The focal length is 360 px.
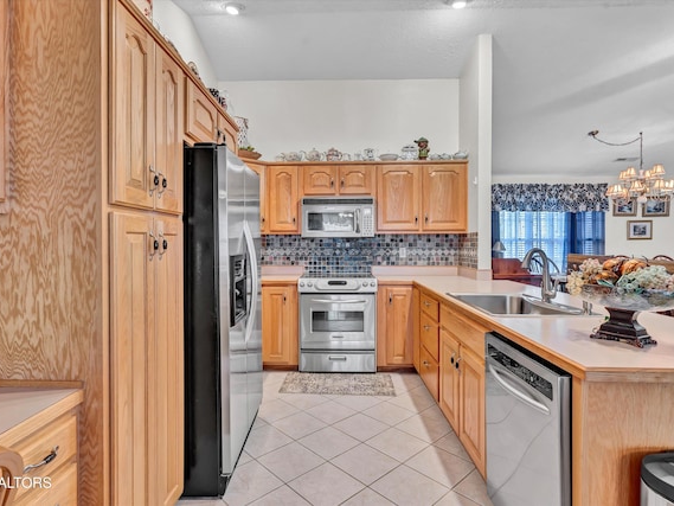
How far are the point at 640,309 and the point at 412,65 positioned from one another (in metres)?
3.28

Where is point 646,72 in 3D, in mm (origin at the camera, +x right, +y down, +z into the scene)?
(3318, -1939, 3972)

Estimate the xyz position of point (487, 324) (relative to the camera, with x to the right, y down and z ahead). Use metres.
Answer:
(0.70, 0.33, 1.70)

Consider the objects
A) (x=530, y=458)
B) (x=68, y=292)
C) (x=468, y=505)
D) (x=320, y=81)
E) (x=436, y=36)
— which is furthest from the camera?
(x=320, y=81)

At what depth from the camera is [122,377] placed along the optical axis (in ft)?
3.61

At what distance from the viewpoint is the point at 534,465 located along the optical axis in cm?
129

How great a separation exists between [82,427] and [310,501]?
1.14 metres

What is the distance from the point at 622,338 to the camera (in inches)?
51.1

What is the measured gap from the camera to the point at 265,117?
3967 millimetres

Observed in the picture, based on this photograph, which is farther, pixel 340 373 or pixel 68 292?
pixel 340 373

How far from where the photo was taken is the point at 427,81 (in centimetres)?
390

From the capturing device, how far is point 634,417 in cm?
109

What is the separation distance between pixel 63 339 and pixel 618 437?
1.68m

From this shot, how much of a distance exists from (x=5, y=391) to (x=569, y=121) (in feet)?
20.1

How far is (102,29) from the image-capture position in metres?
1.01

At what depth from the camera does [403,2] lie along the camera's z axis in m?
2.94

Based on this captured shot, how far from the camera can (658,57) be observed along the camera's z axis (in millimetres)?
3726

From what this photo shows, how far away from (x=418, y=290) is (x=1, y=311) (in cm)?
281

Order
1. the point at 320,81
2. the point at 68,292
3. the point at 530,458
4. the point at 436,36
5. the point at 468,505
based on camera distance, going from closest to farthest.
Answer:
the point at 68,292 → the point at 530,458 → the point at 468,505 → the point at 436,36 → the point at 320,81

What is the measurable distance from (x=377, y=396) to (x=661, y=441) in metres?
2.01

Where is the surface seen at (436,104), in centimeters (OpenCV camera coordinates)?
(108, -161, 393)

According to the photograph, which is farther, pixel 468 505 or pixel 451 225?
pixel 451 225
